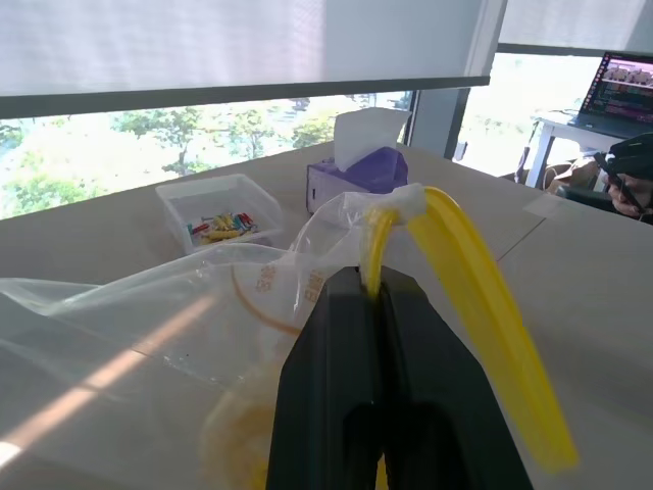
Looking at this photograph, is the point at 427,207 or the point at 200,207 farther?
the point at 200,207

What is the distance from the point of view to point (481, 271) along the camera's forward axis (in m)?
0.094

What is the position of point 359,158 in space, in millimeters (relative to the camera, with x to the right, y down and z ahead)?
(42, -104, 458)

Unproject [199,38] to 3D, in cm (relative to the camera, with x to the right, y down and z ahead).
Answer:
(-21.0, -35.9, 67.3)

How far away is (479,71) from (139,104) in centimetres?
102.2

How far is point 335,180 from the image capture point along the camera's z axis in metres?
0.448

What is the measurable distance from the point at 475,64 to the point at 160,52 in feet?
3.111

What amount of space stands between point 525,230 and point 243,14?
0.593 metres

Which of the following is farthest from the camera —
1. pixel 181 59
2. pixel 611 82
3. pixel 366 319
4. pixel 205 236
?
pixel 611 82

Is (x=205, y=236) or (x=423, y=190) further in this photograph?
(x=205, y=236)

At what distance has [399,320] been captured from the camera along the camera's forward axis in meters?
0.071

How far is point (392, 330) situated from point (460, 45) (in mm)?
1255

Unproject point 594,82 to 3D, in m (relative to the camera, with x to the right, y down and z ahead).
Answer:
(0.961, -0.594, 1.387)

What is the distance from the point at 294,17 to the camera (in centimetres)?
76.8

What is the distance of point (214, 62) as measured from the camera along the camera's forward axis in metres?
0.715

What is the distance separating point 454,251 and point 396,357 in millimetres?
40

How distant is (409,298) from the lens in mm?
77

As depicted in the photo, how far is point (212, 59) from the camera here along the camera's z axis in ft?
2.327

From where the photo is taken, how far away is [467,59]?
1.158m

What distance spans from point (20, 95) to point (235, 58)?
0.345 meters

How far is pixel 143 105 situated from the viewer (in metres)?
0.662

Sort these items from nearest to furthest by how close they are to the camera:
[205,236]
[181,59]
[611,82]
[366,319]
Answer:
[366,319], [205,236], [181,59], [611,82]

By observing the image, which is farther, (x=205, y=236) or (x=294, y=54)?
(x=294, y=54)
